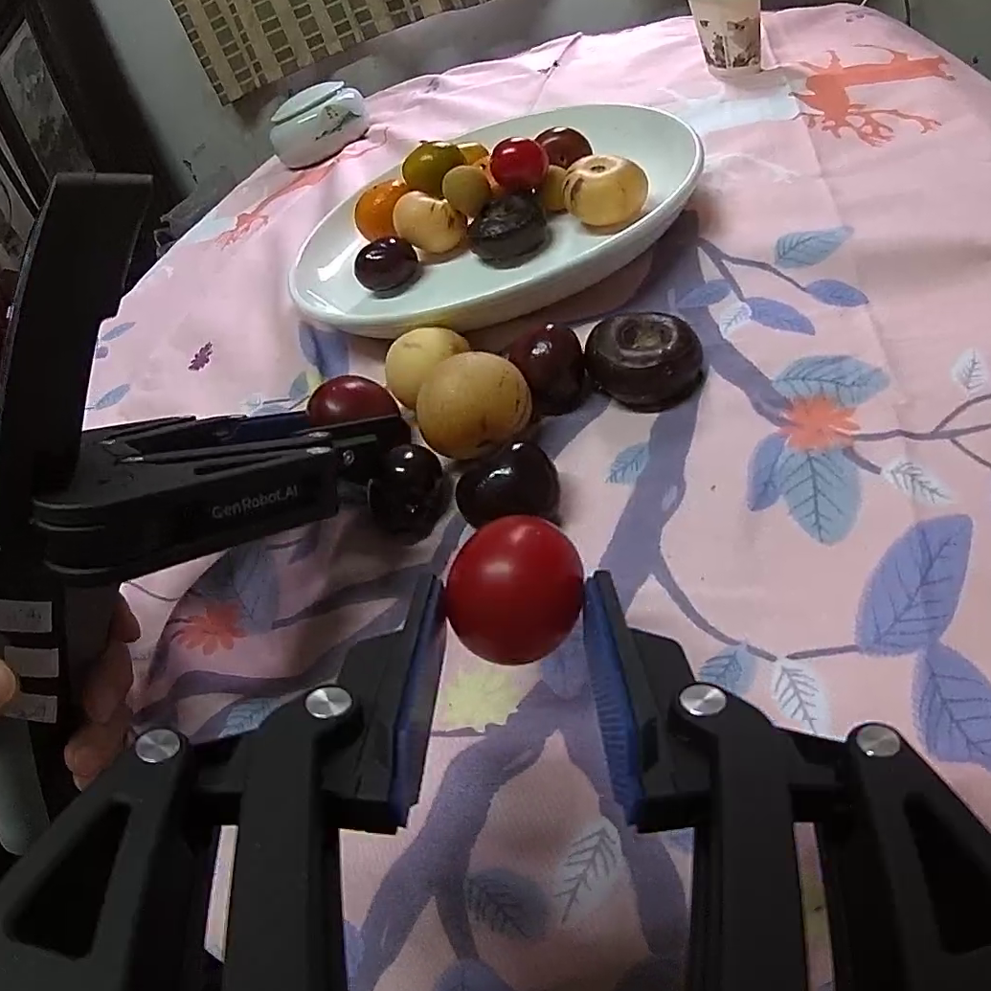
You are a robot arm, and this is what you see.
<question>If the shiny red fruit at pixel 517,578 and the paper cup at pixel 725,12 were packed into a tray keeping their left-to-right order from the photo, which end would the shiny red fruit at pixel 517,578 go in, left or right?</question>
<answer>Left</answer>
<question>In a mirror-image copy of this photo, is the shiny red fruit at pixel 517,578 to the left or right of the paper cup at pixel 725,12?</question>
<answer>Right</answer>
